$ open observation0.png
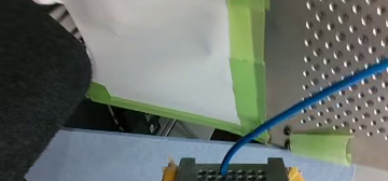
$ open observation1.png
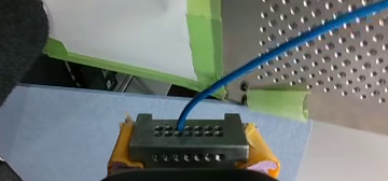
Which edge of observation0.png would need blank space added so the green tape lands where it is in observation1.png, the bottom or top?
bottom
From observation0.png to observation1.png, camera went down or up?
down
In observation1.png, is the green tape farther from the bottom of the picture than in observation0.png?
yes
